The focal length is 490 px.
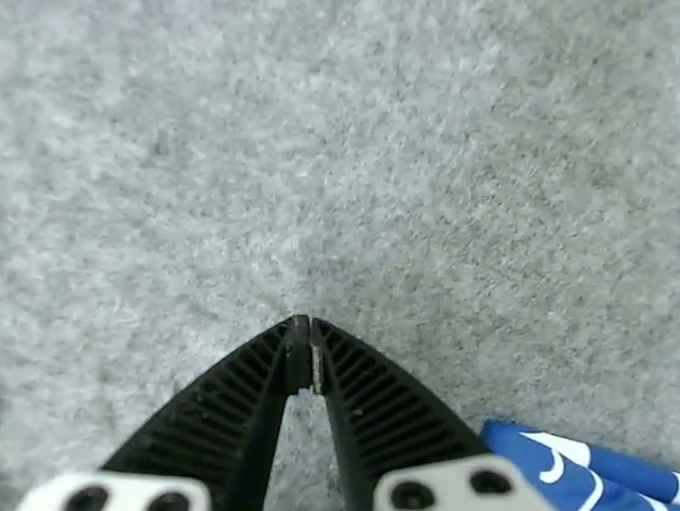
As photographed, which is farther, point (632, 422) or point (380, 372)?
point (632, 422)

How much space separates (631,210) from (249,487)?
0.123 meters

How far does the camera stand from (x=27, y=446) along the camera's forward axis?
0.133 m

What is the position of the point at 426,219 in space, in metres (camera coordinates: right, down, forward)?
(0.023, -0.010, 0.132)

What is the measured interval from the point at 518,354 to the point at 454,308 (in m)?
0.025

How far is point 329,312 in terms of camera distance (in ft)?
0.443

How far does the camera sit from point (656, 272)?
5.73 inches

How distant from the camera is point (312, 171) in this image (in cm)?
12.5

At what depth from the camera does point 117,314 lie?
127 mm

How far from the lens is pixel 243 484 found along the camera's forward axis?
83 millimetres

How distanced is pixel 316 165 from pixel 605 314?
95 millimetres

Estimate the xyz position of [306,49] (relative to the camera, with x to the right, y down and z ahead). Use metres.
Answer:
(-0.008, -0.050, 0.119)

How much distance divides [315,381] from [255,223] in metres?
0.042

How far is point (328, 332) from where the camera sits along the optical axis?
0.119 m

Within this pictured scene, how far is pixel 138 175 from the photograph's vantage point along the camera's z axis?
12.1 centimetres

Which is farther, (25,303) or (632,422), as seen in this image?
(632,422)

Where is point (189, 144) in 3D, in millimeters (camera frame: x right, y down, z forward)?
(-37, -27, 120)

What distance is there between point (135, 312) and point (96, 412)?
0.101ft

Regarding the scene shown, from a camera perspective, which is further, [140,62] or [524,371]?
[524,371]

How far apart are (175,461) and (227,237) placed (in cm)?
5.9

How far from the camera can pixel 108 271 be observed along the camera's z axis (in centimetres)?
12.4
